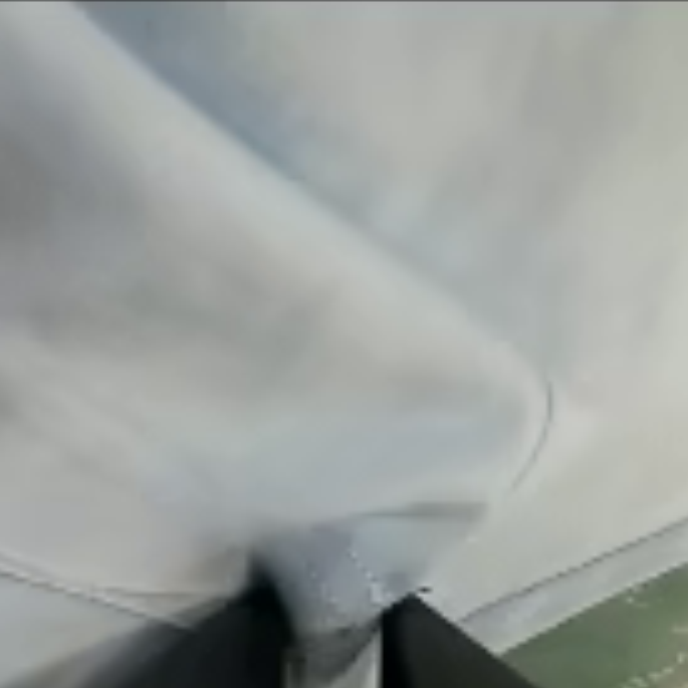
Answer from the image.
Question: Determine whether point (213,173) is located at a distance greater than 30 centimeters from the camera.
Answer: no

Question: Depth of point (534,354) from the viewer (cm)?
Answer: About 17.5 centimeters.

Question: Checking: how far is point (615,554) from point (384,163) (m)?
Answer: Just about 0.125 meters.

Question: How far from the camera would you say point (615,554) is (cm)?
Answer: I'd say 23.6 centimeters.

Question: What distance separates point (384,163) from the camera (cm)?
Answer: 14.0 centimeters or so.

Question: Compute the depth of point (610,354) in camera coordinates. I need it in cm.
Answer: Depth: 18.9 centimeters.

